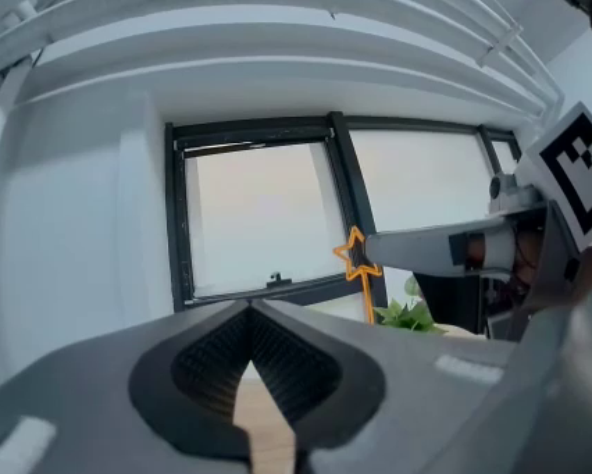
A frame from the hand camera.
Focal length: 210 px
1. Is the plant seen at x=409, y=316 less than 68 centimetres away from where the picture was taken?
yes
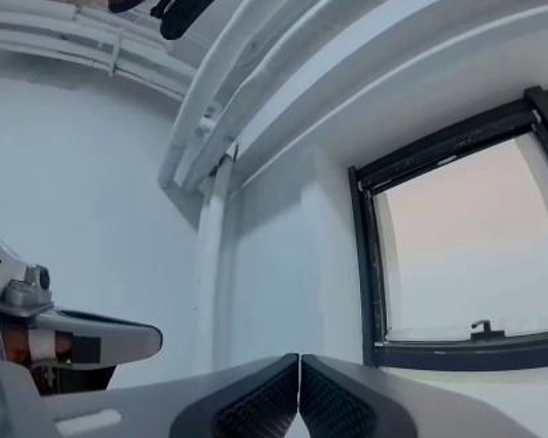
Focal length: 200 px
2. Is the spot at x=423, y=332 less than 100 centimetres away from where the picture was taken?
yes
